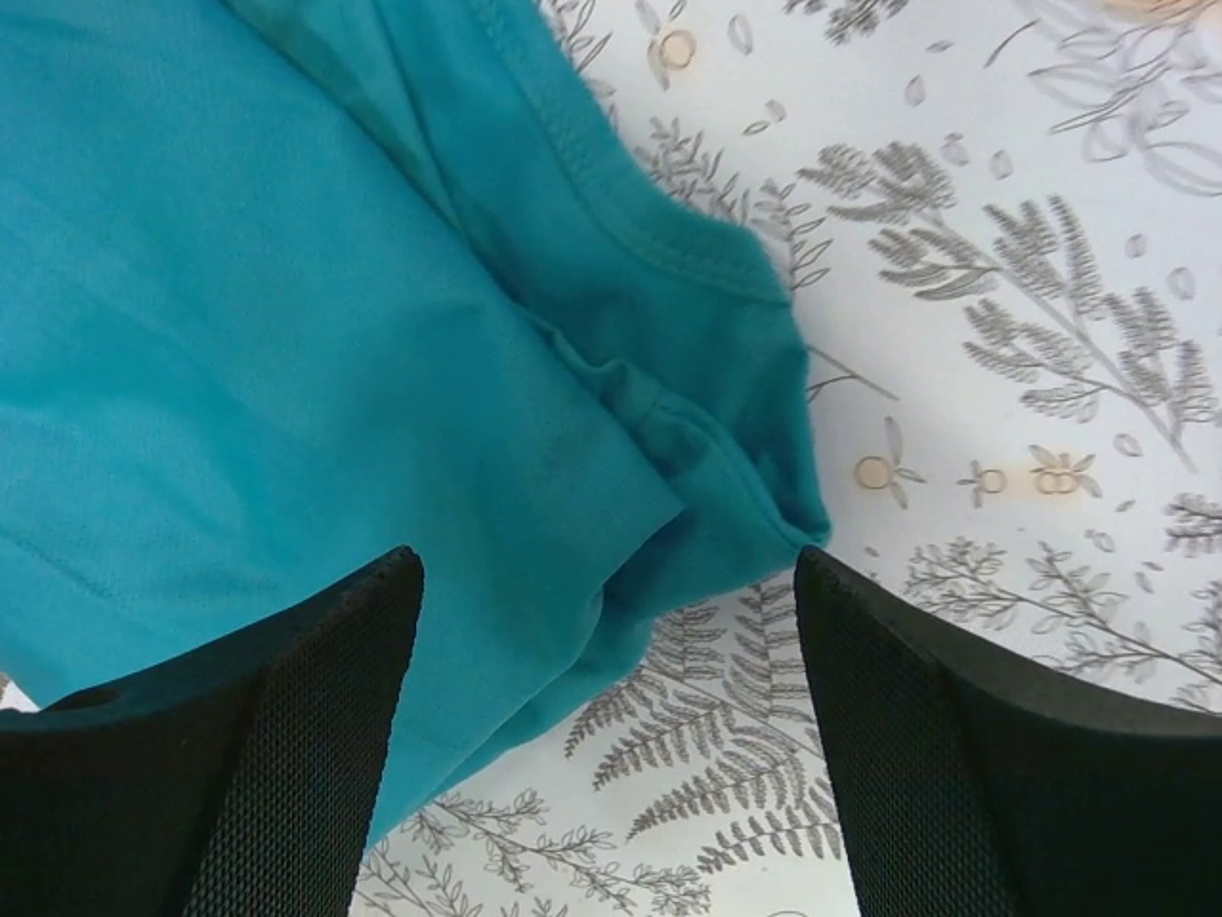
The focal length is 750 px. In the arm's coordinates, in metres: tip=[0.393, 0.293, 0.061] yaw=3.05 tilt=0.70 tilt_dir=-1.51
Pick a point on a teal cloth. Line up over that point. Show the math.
Teal cloth: at (350, 291)
Going straight down, the gripper lands at: (613, 544)
Gap right in the image: about -0.057 m
Gap up in the image: about 0.054 m
Image right, in the arm's axes = (cos(yaw), sin(yaw)) = (cos(3.05), sin(3.05)) = (-0.996, 0.091)
Image up, in the arm's axes = (-sin(yaw), cos(yaw)) = (-0.091, -0.996)
Move = gap right * image right + gap up * image up = -0.057 * (-0.996, 0.091) + 0.054 * (-0.091, -0.996) = (0.052, -0.059) m
Target = tip + move = (0.393, 0.293) + (0.052, -0.059) = (0.445, 0.234) m
Length of the move = sqrt(0.052^2 + (-0.059)^2) = 0.079 m
Lined up before the move (within 0.02 m)? 0.079 >= 0.02, so no
